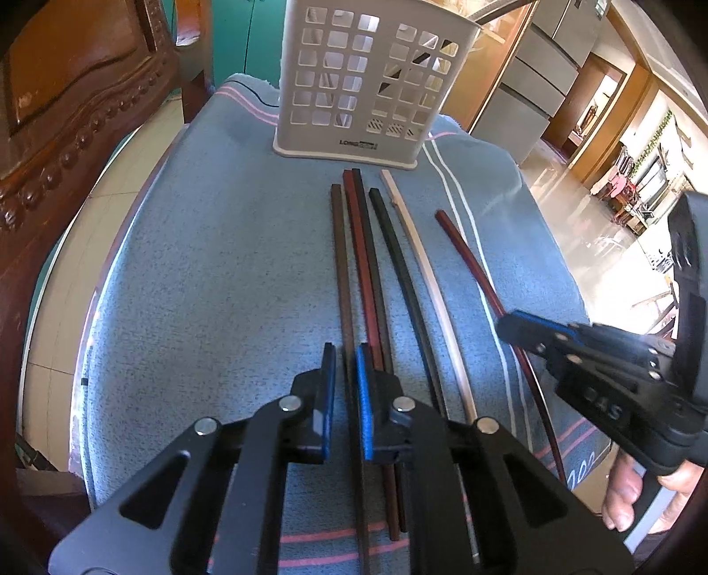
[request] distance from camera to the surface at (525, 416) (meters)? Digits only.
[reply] 0.13
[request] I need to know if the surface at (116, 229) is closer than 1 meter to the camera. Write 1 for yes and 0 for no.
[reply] 1
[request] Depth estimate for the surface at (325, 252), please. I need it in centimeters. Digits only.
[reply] 16
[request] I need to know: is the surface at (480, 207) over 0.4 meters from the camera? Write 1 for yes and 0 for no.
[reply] 0
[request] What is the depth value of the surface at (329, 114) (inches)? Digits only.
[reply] 7
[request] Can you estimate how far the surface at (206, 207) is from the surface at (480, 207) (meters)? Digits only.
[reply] 0.22
